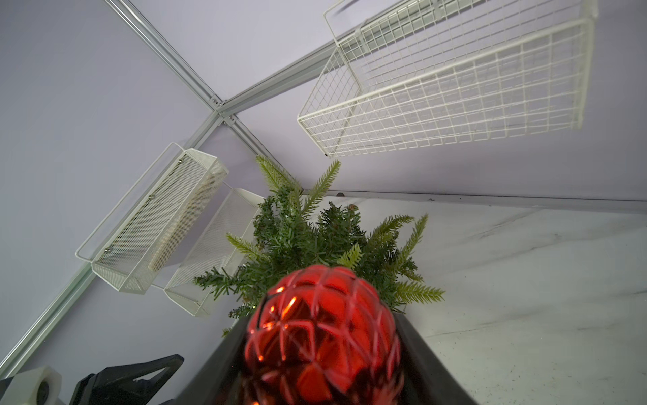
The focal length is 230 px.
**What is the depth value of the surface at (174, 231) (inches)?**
20.1 in.

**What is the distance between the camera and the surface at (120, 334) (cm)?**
56.0 cm.

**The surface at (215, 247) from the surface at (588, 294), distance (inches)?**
31.3 in.

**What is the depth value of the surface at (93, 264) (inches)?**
19.3 in.

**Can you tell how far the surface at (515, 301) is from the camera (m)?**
0.374 m.

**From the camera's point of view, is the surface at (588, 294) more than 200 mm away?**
Yes.

